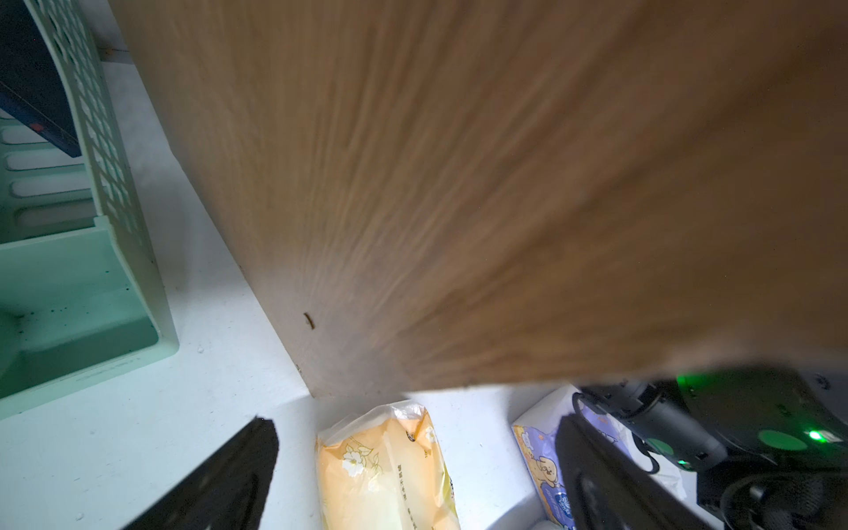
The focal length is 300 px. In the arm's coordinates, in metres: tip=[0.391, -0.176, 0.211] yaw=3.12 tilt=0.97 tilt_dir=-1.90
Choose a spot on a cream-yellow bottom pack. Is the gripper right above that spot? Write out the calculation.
Cream-yellow bottom pack: at (384, 481)
Where the gripper would land: (328, 416)
Error right in the image ≈ 0.041 m
Error up in the image ≈ -0.042 m
Image right, in the arm's axes = (cos(yaw), sin(yaw)) = (cos(3.12), sin(3.12)) = (-1.000, 0.022)
Image up, in the arm's axes = (-sin(yaw), cos(yaw)) = (-0.022, -1.000)
Move = error right × image right + error up × image up = 0.041 × (-1.000, 0.022) + (-0.042) × (-0.022, -1.000) = (-0.040, 0.043) m
Goal = tip + move = (0.391, -0.176) + (-0.040, 0.043) = (0.351, -0.133) m
Distance to move = √((-0.040)² + 0.043²) = 0.059 m
Lined up (within 0.02 m)? 0.059 ≥ 0.02, so no
